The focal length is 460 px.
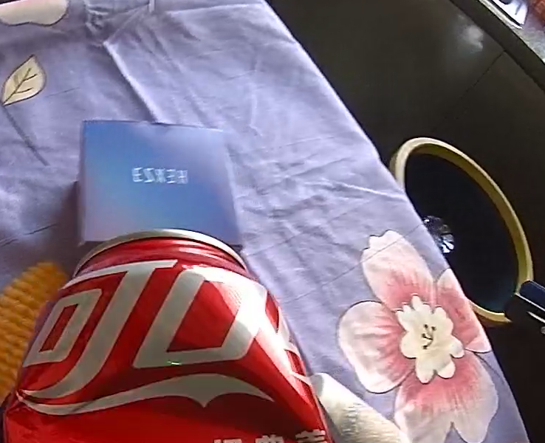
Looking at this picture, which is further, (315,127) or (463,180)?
(463,180)

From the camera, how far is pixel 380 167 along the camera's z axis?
38.1 cm

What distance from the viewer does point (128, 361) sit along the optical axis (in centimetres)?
8.7

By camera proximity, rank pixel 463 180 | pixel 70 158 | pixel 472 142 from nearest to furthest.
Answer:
pixel 70 158
pixel 463 180
pixel 472 142

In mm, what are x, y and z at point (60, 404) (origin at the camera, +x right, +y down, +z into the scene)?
(-43, 38, 81)

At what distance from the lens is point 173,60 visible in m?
0.347

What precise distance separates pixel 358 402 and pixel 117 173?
16.3 cm

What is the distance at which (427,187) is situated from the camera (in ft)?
1.873

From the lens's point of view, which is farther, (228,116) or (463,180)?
(463,180)

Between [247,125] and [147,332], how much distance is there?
267 mm

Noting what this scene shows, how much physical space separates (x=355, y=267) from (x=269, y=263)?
0.221ft

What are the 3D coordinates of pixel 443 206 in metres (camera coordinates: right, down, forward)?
(0.234, -0.026, 0.588)

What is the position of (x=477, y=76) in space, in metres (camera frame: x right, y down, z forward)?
(0.368, -0.257, 0.711)

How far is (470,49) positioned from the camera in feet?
2.270

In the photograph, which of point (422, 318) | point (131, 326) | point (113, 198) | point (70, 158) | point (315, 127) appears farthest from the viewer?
point (315, 127)

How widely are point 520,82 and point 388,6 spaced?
26.0cm

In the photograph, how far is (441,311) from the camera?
0.329 m

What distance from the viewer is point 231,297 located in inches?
3.87

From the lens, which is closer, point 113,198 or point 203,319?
point 203,319

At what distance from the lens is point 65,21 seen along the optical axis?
12.15 inches

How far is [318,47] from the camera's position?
2.856 feet

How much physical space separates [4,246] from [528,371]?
1.079 meters

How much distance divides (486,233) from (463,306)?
10.62 inches
